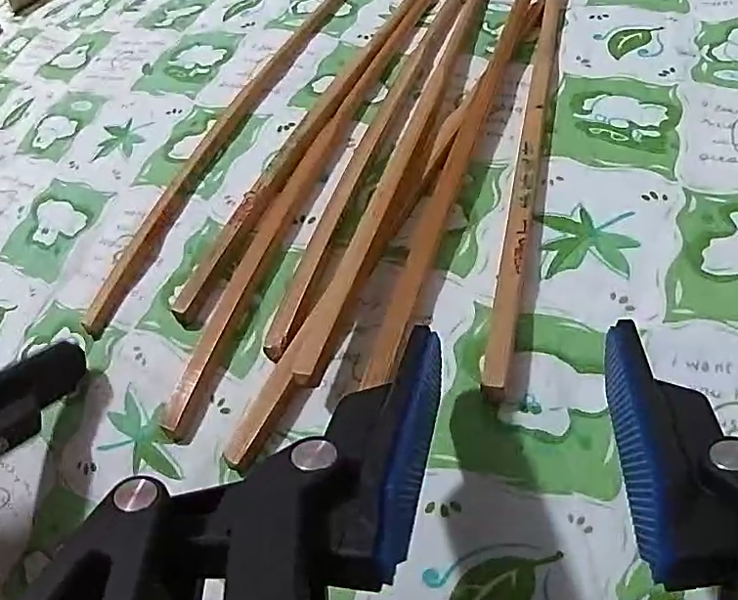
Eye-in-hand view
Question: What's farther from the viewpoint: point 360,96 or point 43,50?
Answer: point 43,50

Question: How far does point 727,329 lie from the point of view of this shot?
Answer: 126 mm

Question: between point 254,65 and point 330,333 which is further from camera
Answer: point 254,65

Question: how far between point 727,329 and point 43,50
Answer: 379 mm

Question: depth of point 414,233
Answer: 169 mm

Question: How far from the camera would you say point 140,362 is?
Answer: 166 mm

